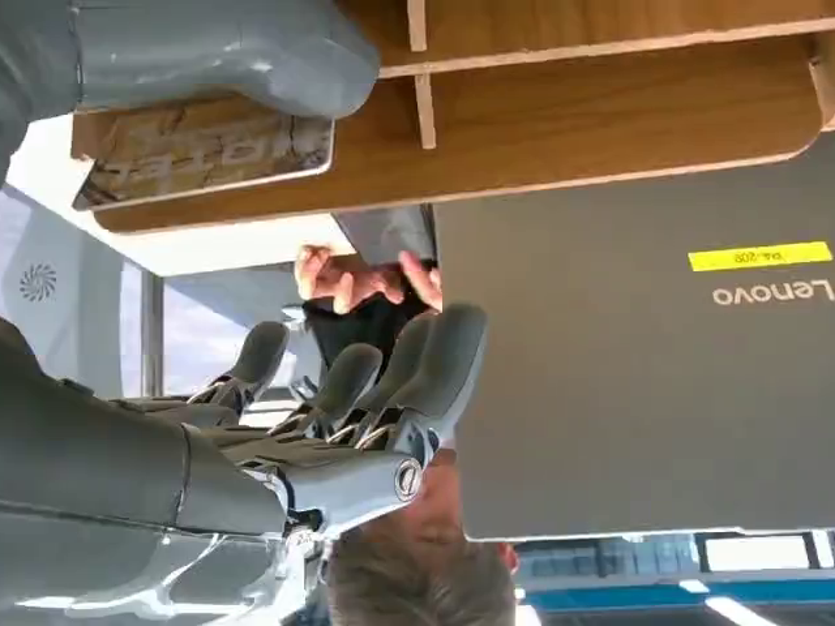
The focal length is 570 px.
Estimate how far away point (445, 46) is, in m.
0.12
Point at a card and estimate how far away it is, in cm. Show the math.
Pixel: (202, 150)
Opposite edges: (92, 160), (335, 125)
Span in pixels = √((335 − 92)² + (160 − 125)²) = 246 px
Real span ≈ 5.5 cm
Depth = focal length × real span ÷ span in pixels = 570 × 5.5 ÷ 246 = 12.7 cm
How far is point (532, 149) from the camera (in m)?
0.14
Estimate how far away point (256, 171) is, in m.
0.11
